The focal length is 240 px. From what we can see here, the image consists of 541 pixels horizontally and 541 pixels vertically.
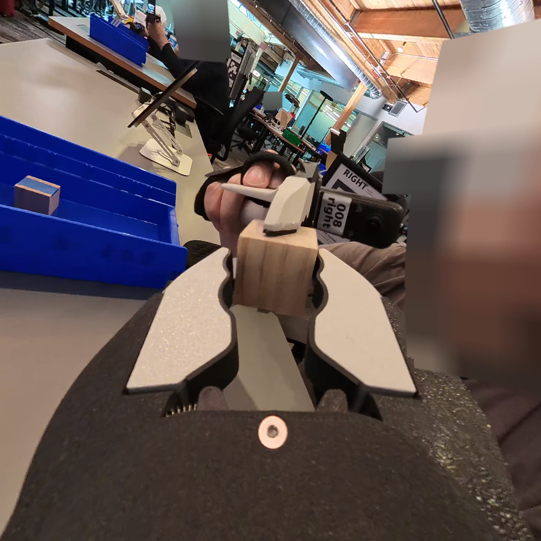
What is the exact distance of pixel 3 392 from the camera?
0.220 metres

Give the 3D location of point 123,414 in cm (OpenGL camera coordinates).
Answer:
(-3.4, -3.3, -5.7)

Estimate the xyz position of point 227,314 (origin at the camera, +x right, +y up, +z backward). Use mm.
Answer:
(-15, -15, -85)

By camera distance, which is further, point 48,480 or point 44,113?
point 44,113

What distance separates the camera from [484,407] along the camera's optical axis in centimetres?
27.9

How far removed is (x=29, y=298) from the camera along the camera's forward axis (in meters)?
0.286

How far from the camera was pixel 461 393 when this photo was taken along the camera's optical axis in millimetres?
61

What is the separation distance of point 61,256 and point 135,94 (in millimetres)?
1475

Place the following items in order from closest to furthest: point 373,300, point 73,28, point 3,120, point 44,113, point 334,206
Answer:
point 373,300 < point 334,206 < point 3,120 < point 44,113 < point 73,28

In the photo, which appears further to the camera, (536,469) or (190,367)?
(536,469)

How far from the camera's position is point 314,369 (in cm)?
7.5

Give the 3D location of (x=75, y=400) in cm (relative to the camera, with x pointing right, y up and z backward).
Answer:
(-4.7, -3.1, -6.0)

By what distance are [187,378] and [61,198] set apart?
20.28 inches

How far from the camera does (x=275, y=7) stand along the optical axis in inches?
180.41

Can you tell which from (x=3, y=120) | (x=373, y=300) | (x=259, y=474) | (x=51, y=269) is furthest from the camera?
(x=3, y=120)

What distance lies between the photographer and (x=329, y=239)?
81.7 centimetres

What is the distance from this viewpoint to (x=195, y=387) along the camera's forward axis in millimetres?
66

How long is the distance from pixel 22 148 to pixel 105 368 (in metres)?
0.489

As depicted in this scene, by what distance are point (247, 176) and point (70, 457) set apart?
179 mm

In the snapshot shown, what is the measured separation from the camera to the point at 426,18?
361.9 centimetres

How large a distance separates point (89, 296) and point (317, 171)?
331 mm

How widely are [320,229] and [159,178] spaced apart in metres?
0.355

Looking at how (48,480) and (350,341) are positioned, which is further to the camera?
(350,341)
